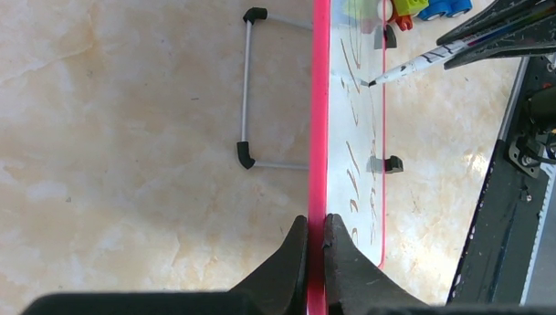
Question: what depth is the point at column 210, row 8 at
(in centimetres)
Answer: It's 38.0 cm away.

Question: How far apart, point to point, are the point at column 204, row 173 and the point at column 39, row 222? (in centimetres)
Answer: About 12.6 cm.

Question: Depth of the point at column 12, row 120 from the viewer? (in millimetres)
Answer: Looks like 307 mm.

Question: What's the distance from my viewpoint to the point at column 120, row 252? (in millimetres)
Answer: I'd estimate 319 mm.

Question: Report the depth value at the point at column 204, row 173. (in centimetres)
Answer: About 35.4 cm from the camera.

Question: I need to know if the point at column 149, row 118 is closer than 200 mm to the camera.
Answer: Nope.

